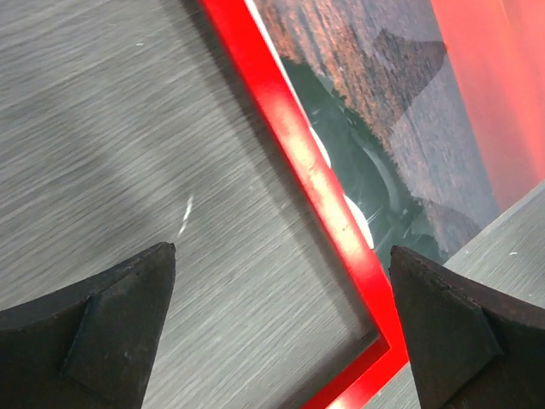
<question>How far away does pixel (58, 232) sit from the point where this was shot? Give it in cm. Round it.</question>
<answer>19 cm</answer>
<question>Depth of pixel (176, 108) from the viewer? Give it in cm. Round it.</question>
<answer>21 cm</answer>
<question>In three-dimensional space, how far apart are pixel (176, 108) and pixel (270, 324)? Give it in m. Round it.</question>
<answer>0.14 m</answer>
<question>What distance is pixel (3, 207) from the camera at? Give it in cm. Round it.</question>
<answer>18 cm</answer>
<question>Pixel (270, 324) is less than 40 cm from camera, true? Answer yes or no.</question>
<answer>yes</answer>
